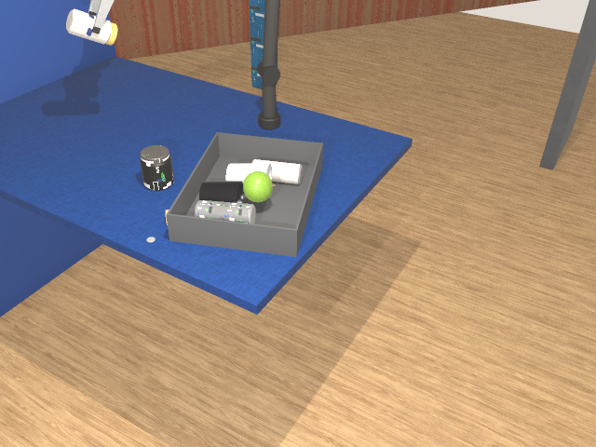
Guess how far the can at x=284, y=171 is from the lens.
1.54 meters
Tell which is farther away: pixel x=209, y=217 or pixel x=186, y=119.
Pixel x=186, y=119
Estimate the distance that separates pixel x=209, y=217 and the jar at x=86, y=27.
0.58 meters
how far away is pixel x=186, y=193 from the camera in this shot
1.44 meters
